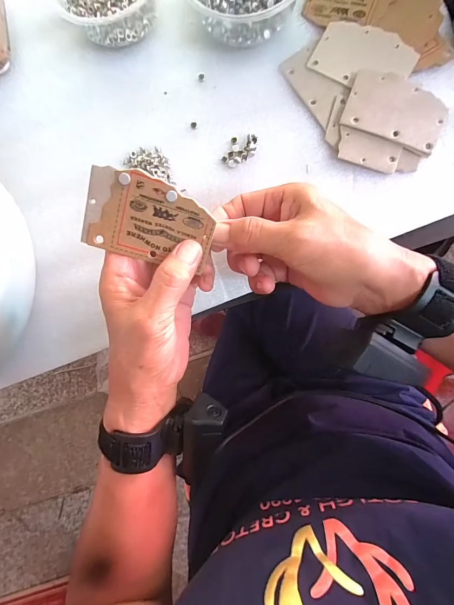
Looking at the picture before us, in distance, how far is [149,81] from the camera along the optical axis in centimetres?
29.5

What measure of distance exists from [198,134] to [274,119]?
0.239 feet

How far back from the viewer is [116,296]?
0.663 ft

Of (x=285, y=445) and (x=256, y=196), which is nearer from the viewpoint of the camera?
(x=256, y=196)

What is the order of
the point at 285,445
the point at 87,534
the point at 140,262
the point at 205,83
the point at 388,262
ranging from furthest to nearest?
1. the point at 285,445
2. the point at 205,83
3. the point at 87,534
4. the point at 140,262
5. the point at 388,262

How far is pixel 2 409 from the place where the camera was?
110.2cm

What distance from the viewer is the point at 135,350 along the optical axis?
0.643 ft

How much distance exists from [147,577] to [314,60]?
0.47 meters

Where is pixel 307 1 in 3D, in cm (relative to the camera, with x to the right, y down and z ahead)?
(7.5, -28.2, 28.4)

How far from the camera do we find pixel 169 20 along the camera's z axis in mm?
289

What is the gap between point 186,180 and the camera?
0.28m

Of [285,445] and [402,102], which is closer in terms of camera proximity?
[402,102]

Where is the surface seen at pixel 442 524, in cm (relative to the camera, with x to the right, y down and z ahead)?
(12.8, 13.2, 18.0)

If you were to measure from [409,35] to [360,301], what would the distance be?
25.6 cm

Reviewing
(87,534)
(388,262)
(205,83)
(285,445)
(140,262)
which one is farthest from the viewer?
(285,445)

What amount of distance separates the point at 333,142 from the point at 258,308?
0.775 feet

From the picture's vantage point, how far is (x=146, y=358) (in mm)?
198

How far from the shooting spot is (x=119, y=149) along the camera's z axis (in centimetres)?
29.2

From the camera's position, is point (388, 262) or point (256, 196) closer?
point (388, 262)

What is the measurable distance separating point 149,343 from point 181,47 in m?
0.29

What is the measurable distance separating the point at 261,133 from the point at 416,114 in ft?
0.44

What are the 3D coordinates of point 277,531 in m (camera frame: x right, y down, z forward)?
(0.036, 0.164, 0.217)

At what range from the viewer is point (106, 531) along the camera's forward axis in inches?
9.45
